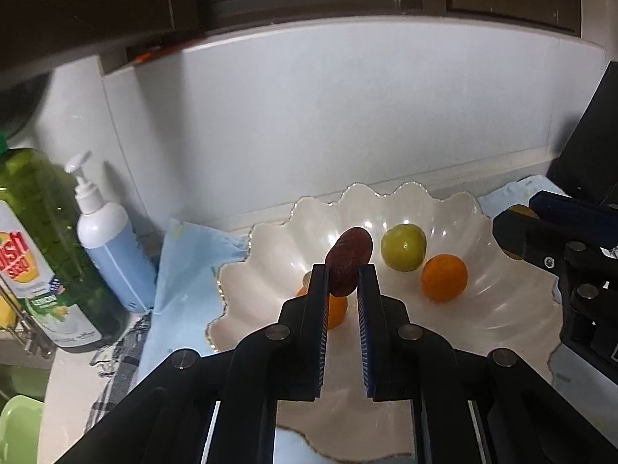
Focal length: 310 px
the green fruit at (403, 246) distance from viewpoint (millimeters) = 295
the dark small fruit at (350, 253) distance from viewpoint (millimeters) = 125
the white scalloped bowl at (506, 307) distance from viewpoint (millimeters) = 235
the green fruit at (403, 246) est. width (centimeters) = 4.5
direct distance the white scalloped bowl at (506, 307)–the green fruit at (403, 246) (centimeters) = 11.8
